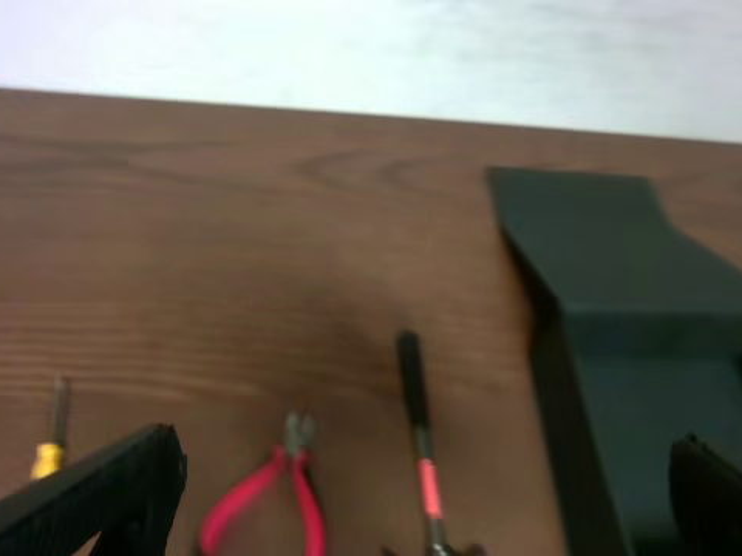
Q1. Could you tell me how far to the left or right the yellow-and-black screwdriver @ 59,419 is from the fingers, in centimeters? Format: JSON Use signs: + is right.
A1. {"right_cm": -25.3}

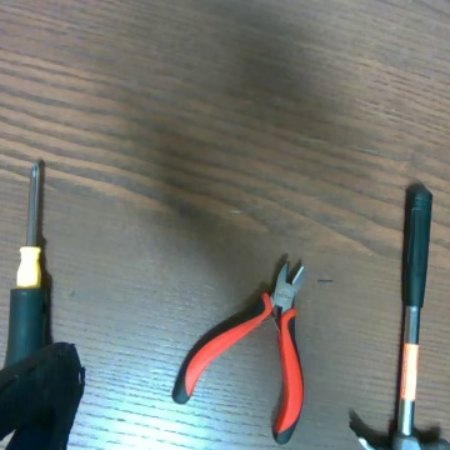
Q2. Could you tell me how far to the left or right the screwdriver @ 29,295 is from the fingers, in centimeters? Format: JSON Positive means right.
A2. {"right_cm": -14.0}

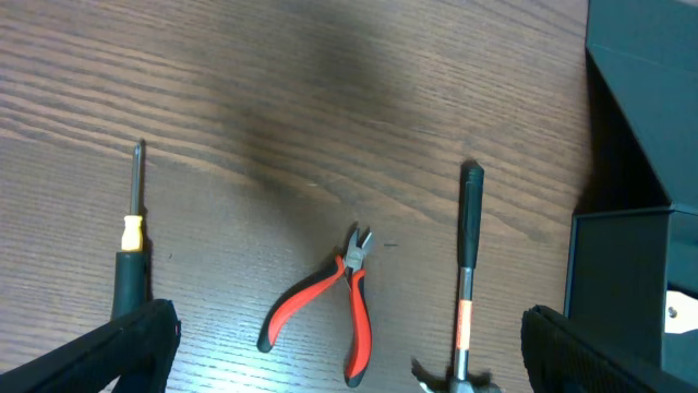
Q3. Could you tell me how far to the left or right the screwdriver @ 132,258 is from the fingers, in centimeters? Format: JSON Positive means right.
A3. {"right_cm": -14.0}

